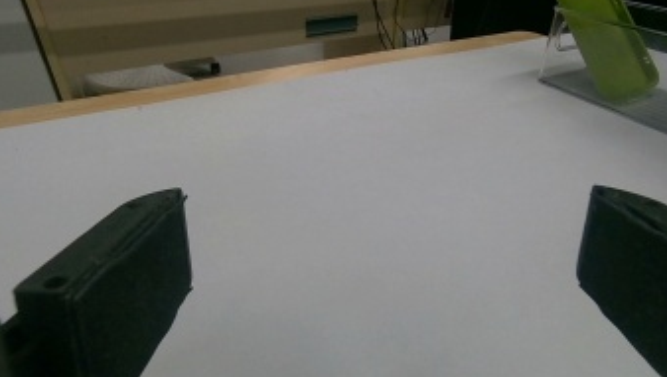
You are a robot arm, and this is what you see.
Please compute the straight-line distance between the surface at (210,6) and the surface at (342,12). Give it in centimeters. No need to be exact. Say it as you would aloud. forty-eight centimetres
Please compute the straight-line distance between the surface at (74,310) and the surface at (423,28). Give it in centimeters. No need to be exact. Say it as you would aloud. one hundred eighty-seven centimetres
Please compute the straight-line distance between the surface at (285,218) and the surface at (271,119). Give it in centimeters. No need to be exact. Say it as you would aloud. thirteen centimetres
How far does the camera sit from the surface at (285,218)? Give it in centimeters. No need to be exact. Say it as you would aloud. twenty-five centimetres
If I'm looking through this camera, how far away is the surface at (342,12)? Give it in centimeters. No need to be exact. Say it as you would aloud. one hundred fifty-five centimetres
